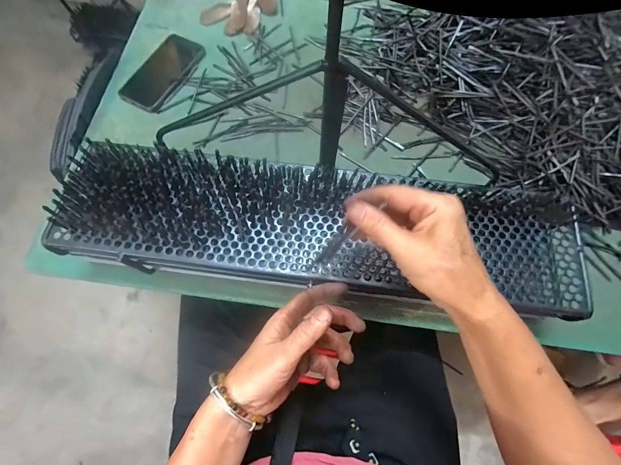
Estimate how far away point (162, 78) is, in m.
0.502
